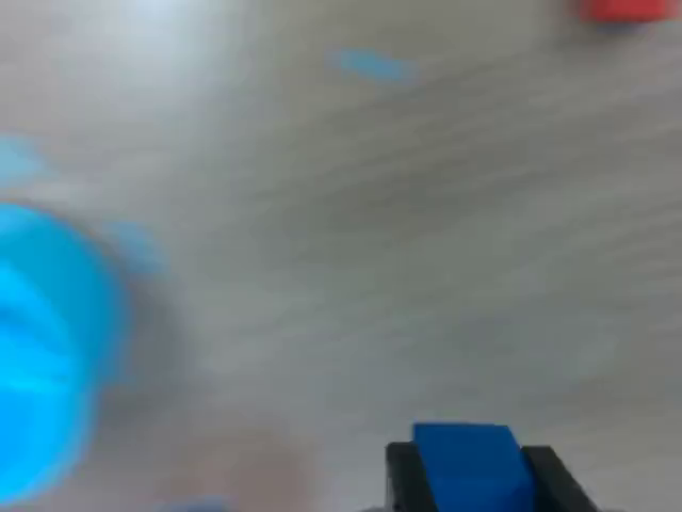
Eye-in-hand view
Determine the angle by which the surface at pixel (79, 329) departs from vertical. ~9°
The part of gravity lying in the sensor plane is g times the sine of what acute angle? ~16°
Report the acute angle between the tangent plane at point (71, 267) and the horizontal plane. ~81°
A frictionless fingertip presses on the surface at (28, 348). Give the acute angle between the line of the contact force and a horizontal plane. ~87°
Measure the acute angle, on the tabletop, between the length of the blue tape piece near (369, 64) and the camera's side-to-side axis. ~13°
